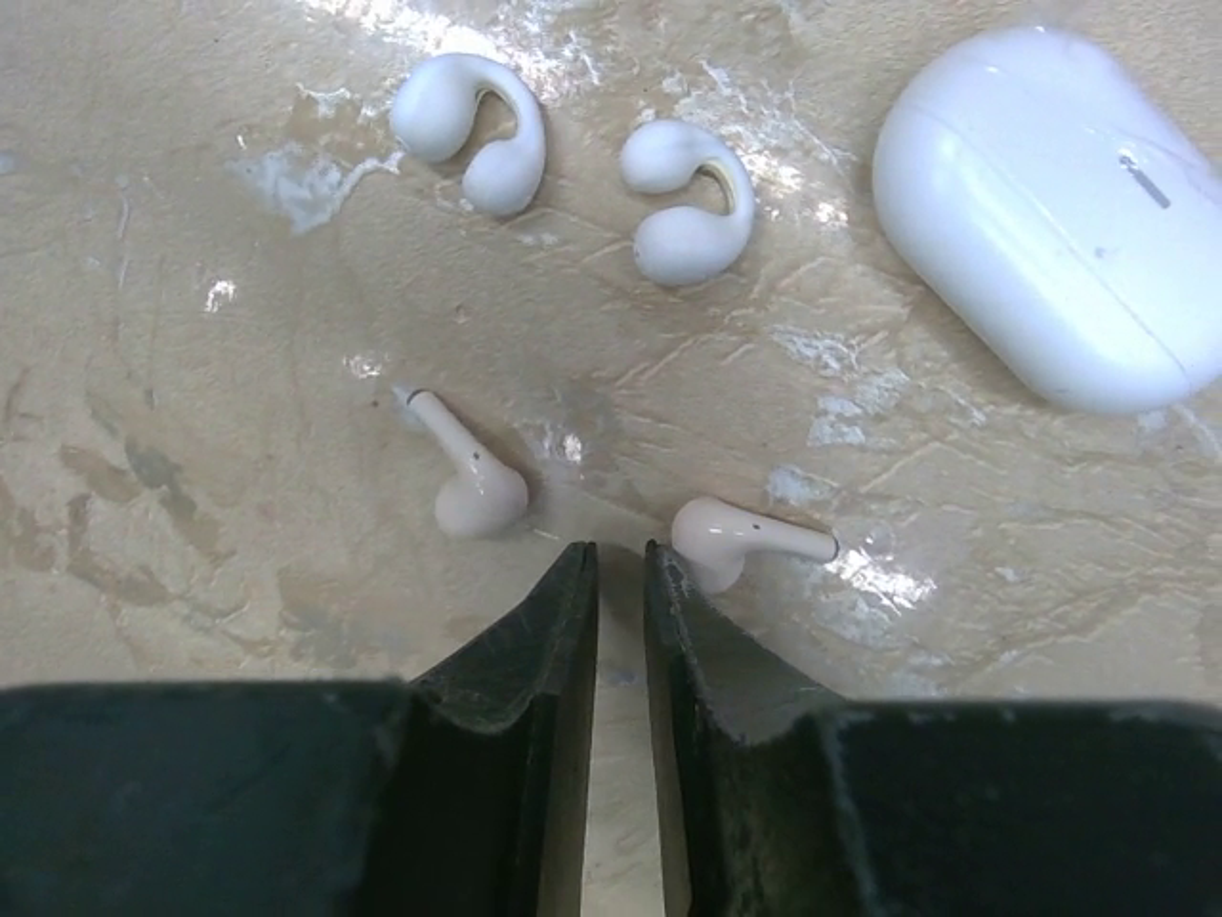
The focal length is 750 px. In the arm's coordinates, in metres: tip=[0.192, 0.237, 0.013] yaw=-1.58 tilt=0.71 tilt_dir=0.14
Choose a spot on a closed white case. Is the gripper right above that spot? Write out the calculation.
Closed white case: at (1060, 214)
Going straight down, the gripper lands at: (621, 554)
Error right in the image ≈ 0.068 m
Error up in the image ≈ 0.062 m
Image right, in the arm's axes = (cos(yaw), sin(yaw)) = (cos(-1.58), sin(-1.58)) = (-0.009, -1.000)
Image up, in the arm's axes = (-sin(yaw), cos(yaw)) = (1.000, -0.009)
Move = error right × image right + error up × image up = 0.068 × (-0.009, -1.000) + 0.062 × (1.000, -0.009) = (0.061, -0.069) m
Target = tip + move = (0.192, 0.237) + (0.061, -0.069) = (0.253, 0.168) m
Distance to move = √(0.061² + (-0.069)²) = 0.092 m
Lined up (within 0.02 m)? 0.092 ≥ 0.02, so no
